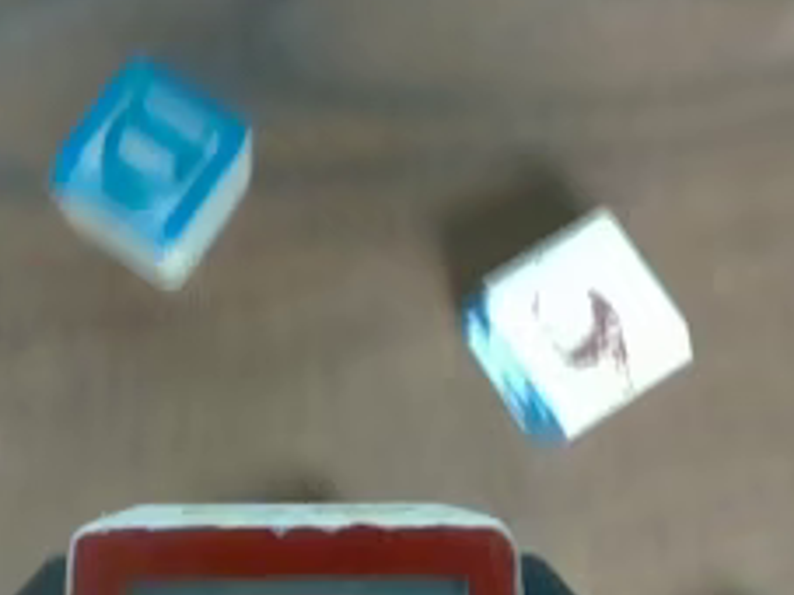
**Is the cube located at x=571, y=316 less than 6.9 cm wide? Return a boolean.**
True

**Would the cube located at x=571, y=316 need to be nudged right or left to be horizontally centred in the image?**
left

